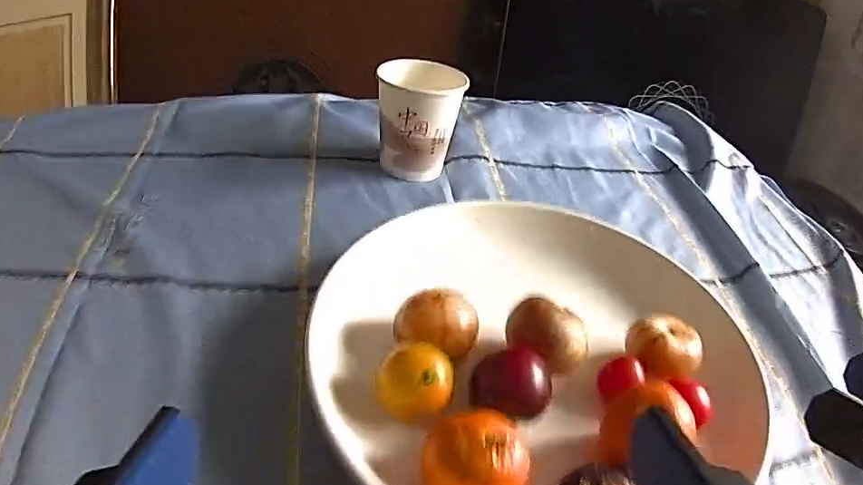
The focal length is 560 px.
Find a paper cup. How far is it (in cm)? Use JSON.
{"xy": [421, 131], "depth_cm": 42.0}
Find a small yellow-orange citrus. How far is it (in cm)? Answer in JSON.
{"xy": [414, 380], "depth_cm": 24.2}
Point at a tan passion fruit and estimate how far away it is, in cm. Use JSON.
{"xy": [547, 334], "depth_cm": 27.2}
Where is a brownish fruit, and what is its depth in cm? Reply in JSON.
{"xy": [436, 321], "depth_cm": 27.4}
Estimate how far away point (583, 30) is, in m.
1.139
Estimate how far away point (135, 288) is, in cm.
31.6
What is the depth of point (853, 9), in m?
1.073
